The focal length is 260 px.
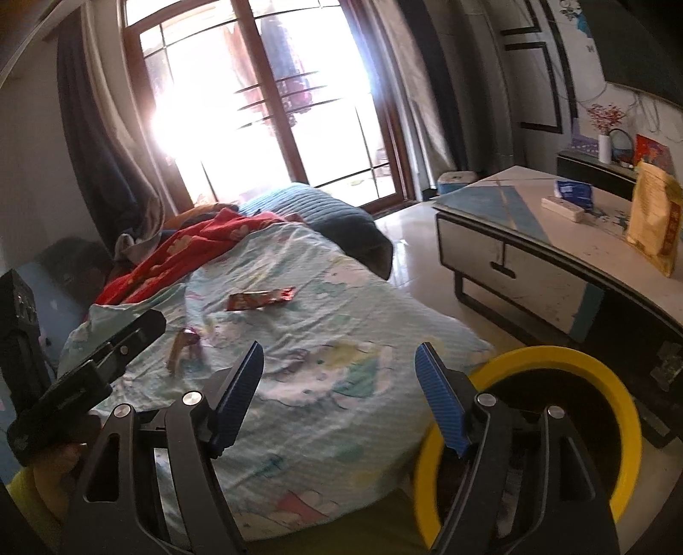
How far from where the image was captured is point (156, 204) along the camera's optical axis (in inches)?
43.70

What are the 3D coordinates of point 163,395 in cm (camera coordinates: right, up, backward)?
(-23.6, -15.5, -26.9)

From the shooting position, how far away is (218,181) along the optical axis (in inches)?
61.22

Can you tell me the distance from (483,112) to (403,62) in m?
0.785

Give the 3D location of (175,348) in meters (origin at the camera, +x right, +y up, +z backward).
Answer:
(-0.233, -0.097, -0.311)

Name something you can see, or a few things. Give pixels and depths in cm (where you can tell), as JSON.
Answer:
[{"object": "yellow bag", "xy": [653, 222]}, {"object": "low coffee table", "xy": [555, 256], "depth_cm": 49.9}, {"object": "blue pillow", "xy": [316, 209], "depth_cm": 97.5}, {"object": "yellow-rimmed black trash bin", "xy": [598, 384]}]

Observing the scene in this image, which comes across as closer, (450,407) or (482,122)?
(450,407)

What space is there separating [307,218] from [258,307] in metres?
0.602

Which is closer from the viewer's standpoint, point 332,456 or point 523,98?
point 332,456

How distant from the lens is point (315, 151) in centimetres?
173.8

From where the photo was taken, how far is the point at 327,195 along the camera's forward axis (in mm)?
1151

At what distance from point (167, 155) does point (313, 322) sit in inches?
66.41

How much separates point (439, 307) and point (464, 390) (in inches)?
42.30

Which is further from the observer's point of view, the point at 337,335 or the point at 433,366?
the point at 337,335

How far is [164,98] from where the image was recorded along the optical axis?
111.7 cm

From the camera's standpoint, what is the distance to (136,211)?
41.05 inches

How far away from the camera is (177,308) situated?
0.455 m

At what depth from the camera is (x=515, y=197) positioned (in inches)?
30.01
